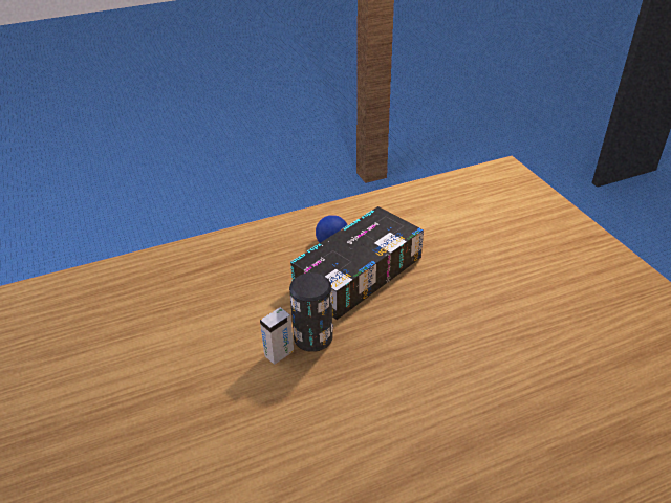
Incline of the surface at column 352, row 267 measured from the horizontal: 0°
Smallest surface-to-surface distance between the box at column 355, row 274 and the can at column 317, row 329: 25mm
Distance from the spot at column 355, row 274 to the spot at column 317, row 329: 135mm
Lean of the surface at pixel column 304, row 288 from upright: 90°
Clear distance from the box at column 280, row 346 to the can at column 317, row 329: 9mm
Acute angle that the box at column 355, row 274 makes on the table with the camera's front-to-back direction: 45°
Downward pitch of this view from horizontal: 39°
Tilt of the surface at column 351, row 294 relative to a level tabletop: 90°
